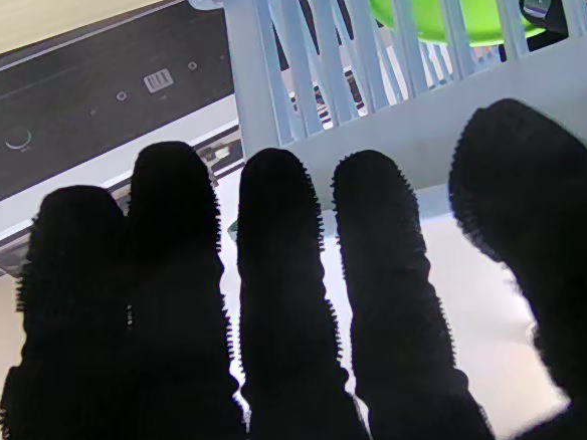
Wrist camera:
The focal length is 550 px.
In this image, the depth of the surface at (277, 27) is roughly 26.7 centimeters.
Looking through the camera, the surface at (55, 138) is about 48.8 centimeters away.
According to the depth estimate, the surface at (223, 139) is 55.7 centimeters from the camera.
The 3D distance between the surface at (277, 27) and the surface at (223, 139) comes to 29.7 centimeters.
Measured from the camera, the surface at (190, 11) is 53.5 centimeters away.
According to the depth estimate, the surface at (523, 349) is 71.7 centimeters from the camera.
